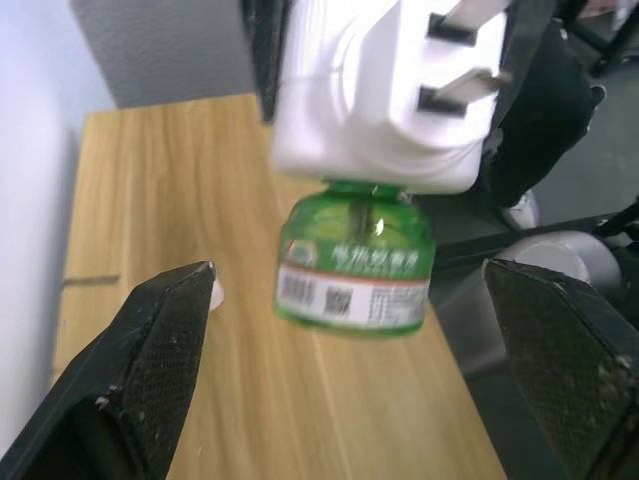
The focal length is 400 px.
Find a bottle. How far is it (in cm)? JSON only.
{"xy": [357, 262], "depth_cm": 9.0}
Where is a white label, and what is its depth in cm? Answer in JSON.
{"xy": [355, 296], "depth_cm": 9.0}
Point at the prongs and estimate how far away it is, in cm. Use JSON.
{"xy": [467, 88], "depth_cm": 7.0}
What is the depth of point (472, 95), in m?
0.073
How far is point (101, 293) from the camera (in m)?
0.296
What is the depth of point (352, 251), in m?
0.089
